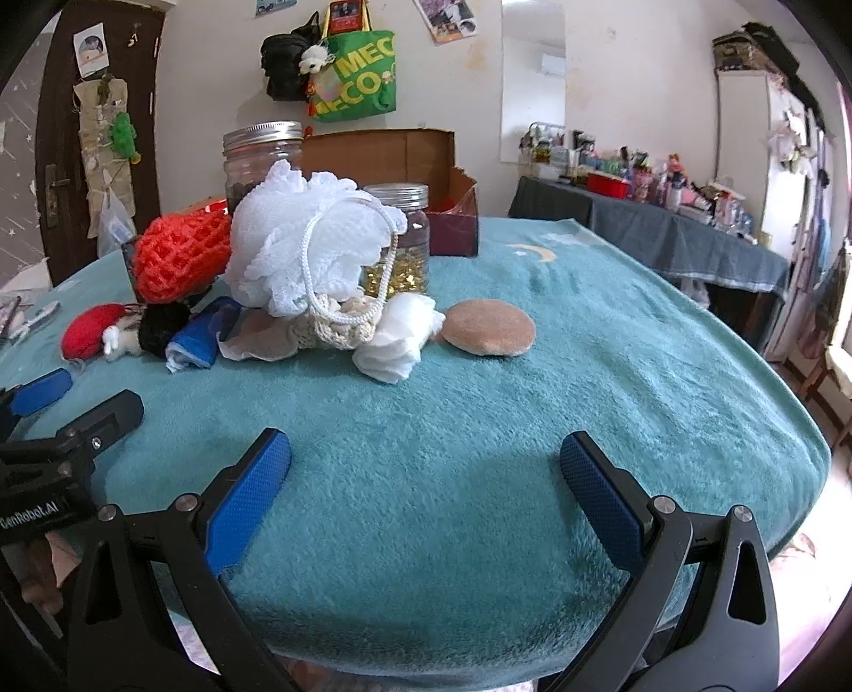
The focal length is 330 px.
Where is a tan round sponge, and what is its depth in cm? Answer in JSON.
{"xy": [480, 325], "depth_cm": 17.2}
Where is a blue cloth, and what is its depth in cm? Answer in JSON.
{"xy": [424, 546], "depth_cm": 8.1}
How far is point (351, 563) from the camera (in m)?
0.07
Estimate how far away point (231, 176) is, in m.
0.17
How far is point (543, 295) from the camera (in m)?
0.23
